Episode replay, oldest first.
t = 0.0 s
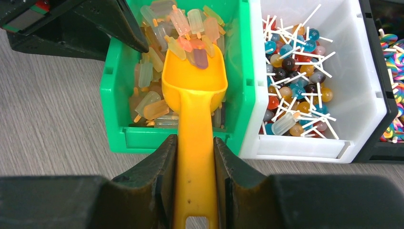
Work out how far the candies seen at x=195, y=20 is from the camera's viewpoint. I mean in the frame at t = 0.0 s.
Depth: 9.0 inches.

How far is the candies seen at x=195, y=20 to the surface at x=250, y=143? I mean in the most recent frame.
5.7 inches

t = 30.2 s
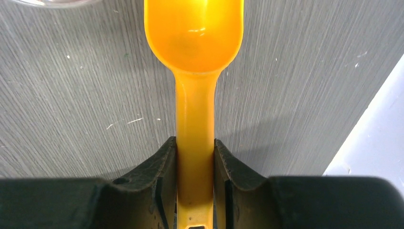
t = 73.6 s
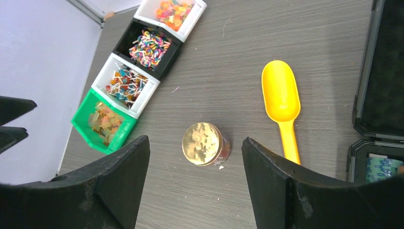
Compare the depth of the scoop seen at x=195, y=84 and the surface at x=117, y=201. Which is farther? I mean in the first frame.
The farther one is the scoop seen at x=195, y=84.

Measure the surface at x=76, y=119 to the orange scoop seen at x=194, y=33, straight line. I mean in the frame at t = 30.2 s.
Close to 5.6 inches.

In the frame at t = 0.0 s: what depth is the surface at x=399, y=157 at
8.6 inches.

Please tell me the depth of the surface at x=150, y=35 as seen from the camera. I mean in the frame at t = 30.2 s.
It's 4.4 inches away.

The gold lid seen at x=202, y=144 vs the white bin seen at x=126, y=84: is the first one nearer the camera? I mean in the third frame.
yes

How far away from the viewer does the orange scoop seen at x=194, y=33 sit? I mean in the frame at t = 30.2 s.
Approximately 4.9 inches.

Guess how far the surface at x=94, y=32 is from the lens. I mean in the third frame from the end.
6.5 inches, roughly.

